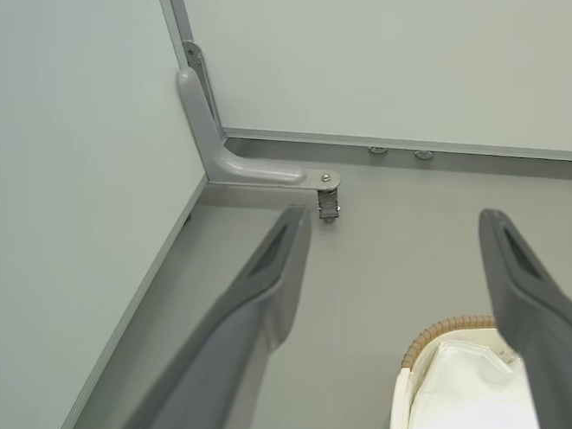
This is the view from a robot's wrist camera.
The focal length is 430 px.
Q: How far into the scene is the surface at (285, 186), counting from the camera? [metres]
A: 0.70
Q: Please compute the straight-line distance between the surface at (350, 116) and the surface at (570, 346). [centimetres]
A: 70
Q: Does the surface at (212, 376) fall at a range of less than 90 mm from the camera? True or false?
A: true
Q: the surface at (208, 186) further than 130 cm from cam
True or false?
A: false
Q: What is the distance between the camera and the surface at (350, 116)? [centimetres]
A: 73
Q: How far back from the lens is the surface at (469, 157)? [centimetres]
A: 81
